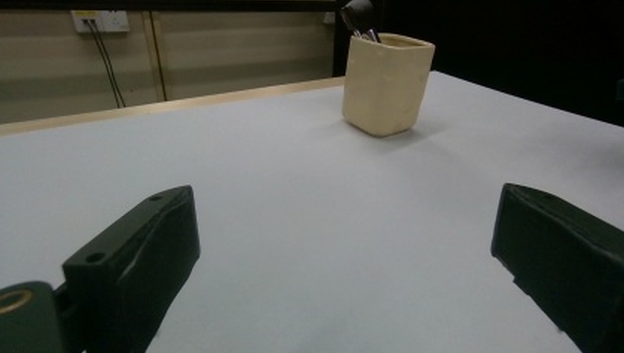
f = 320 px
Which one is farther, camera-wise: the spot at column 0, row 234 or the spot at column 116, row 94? The spot at column 116, row 94, I'd say.
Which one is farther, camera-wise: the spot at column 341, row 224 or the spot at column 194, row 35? The spot at column 194, row 35, I'd say.
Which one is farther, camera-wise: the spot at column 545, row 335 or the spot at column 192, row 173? The spot at column 192, row 173, I'd say.
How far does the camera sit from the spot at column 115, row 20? Approximately 1199 millimetres.
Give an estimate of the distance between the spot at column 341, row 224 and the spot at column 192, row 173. They're about 151 millimetres apart.
